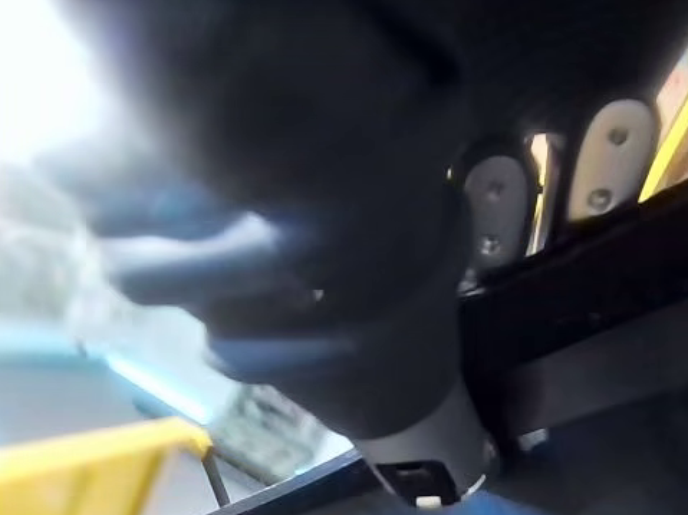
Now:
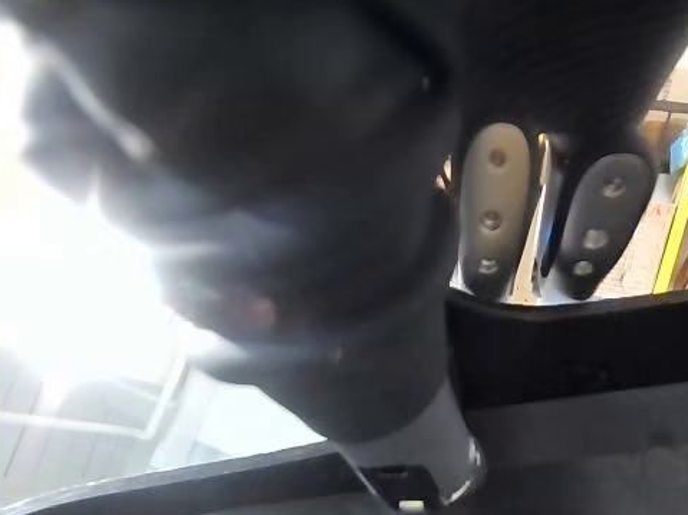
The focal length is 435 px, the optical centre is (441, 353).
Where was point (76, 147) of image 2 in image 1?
moved
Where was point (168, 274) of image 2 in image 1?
moved
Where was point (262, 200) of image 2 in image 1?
on the gripper
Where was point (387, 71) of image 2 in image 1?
on the gripper
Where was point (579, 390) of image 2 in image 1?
moved
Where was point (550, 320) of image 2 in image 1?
moved
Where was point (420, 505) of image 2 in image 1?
on the gripper
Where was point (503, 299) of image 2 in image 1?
moved
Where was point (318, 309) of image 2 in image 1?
on the gripper
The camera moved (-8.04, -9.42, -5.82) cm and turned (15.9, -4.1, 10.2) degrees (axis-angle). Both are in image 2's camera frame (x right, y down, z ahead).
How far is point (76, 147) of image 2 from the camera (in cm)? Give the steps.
Same point in image 1: it moved, so can't triangulate
Estimated depth ~ 3.9 cm
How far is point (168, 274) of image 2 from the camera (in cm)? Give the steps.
Same point in image 1: it moved, so can't triangulate
Estimated depth ~ 5.0 cm
